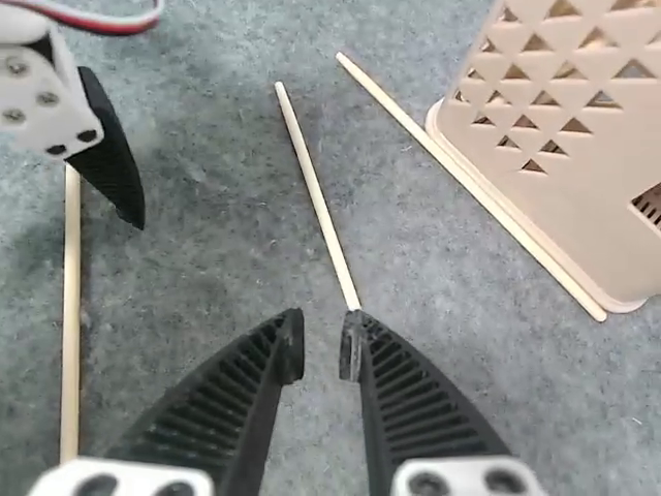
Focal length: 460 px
(1) What distance is the spot at pixel [212, 206] from the camera at?
a) 11.6 cm
b) 21.8 cm
c) 6.2 cm
d) 3.3 cm
Solution: b) 21.8 cm
(2) Tell me the distance from the camera to the spot at pixel [407, 74].
a) 51.1 cm
b) 26.3 cm
Solution: b) 26.3 cm
(3) Where along the depth axis is the spot at pixel [176, 221], counting from the camera?
a) 21.3 cm
b) 13.6 cm
Solution: a) 21.3 cm
(4) I'm checking: the spot at pixel [67, 105] further than 20 cm from the camera?
a) No
b) Yes
Solution: a) No
(5) Check whether the distance from the camera to the spot at pixel [98, 44] is below 60 cm.
a) Yes
b) No
Solution: a) Yes
(6) If I'm looking through this camera, how far away is the spot at pixel [198, 402]?
a) 9.2 cm
b) 5.6 cm
c) 3.4 cm
d) 2.1 cm
Solution: a) 9.2 cm
(7) What's the z-distance of the spot at pixel [170, 112] from the camera?
a) 43.9 cm
b) 83.2 cm
c) 157.5 cm
d) 23.2 cm
Solution: d) 23.2 cm
